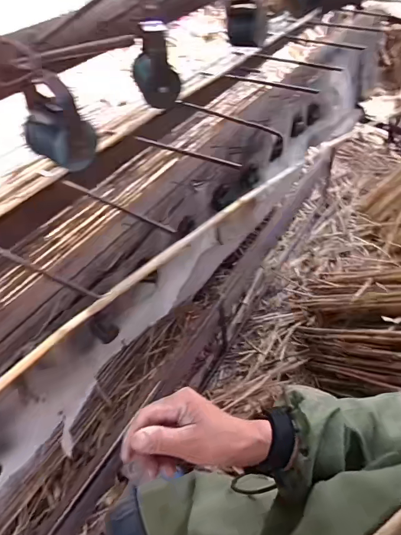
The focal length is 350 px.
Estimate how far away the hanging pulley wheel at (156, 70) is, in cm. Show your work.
Endpoints: (141, 21), (166, 109)
Real span: about 9.6 cm
Apparent span = sqrt((166 - 141)^2 + (109 - 21)^2) = 91 px
Depth = focal length * real span / apparent span = 350 * 9.6 / 91 = 36.9 cm
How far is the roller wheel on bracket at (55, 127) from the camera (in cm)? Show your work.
Endpoints: (27, 83), (83, 169)
Real span: about 8.6 cm
Apparent span = sqrt((83 - 27)^2 + (169 - 83)^2) = 103 px
Depth = focal length * real span / apparent span = 350 * 8.6 / 103 = 29.2 cm
